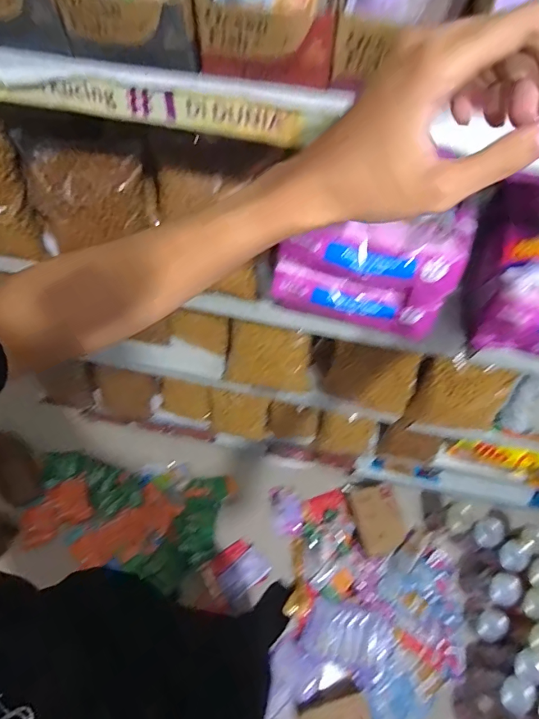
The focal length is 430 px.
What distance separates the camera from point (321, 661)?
44.64 inches

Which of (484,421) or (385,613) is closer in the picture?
(484,421)

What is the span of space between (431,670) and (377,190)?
1.306m

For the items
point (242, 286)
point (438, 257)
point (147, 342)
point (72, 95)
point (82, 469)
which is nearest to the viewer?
point (72, 95)

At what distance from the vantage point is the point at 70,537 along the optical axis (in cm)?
125.2

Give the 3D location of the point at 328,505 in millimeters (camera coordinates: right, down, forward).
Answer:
(177, 439, 1311)

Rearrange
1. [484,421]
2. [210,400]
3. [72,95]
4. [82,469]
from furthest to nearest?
[82,469], [210,400], [484,421], [72,95]

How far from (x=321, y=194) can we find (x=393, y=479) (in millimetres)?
1174

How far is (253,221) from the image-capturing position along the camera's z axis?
0.827 ft

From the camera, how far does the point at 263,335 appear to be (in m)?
0.759

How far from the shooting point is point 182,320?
2.690 ft

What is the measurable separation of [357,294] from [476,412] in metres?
0.393

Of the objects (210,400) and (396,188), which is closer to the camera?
(396,188)

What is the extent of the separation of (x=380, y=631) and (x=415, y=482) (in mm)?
399

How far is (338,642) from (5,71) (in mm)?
1306

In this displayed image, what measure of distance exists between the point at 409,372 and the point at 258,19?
557mm

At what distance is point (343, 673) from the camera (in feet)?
3.711

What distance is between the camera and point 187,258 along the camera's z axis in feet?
0.891

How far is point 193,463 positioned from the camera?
53.53 inches

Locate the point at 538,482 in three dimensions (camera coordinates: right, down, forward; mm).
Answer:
(614, 282, 994)

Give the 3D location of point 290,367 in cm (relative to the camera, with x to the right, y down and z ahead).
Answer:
(3.8, 1.5, 79.0)

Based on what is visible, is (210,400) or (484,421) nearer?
(484,421)

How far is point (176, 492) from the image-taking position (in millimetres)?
1329
